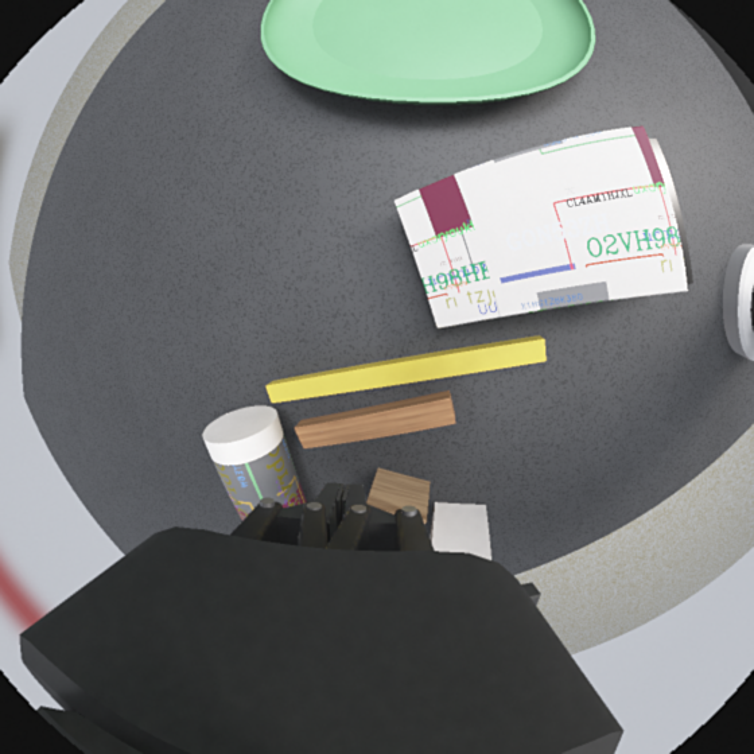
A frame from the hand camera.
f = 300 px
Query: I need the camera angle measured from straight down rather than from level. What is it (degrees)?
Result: 24°
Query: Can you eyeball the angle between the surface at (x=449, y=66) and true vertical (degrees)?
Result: 90°
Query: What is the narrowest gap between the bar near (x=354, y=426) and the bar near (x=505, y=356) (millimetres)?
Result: 12 mm
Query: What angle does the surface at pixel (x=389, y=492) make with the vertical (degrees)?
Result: 0°
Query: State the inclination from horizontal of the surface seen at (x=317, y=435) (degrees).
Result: 0°
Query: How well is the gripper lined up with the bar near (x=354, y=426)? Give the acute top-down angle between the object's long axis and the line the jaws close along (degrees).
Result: 19°
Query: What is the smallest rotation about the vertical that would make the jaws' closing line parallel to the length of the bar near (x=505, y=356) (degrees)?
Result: 16°
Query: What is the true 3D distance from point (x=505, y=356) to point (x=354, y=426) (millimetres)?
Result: 97 mm
